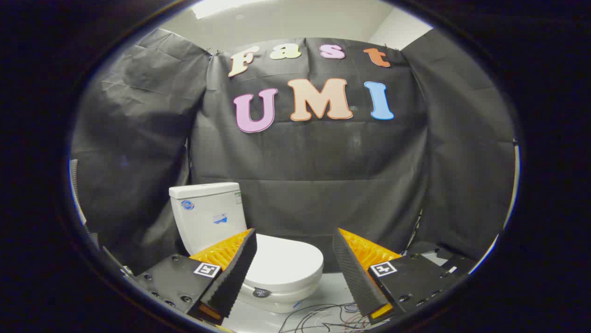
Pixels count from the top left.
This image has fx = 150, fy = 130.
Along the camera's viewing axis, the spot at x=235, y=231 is 0.598 metres out.
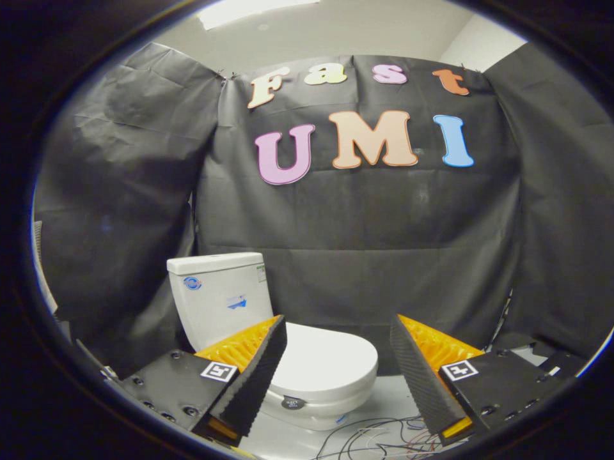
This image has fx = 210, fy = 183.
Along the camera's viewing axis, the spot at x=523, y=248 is 0.493 metres out.
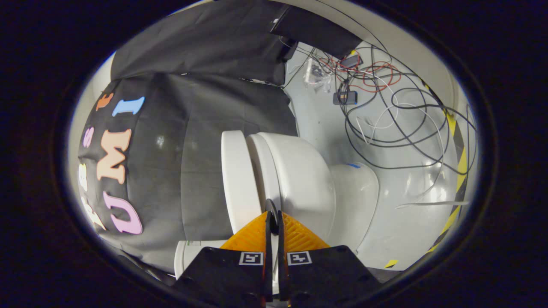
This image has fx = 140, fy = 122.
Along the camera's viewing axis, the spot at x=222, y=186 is 0.604 metres out.
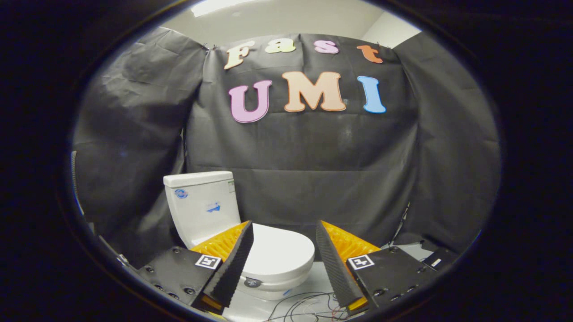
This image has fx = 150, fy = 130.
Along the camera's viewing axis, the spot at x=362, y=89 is 0.642 metres out.
